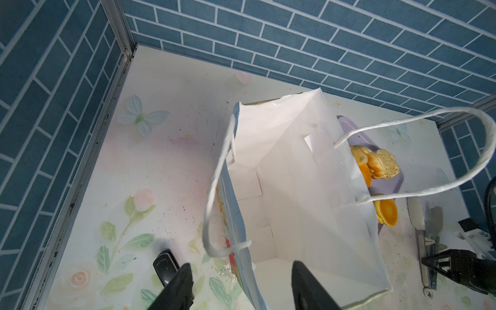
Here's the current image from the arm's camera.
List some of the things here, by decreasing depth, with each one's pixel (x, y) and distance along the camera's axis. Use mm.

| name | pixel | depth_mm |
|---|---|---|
| bread pastry | [392, 169] | 496 |
| bread pastry | [376, 166] | 439 |
| black car key fob | [165, 265] | 317 |

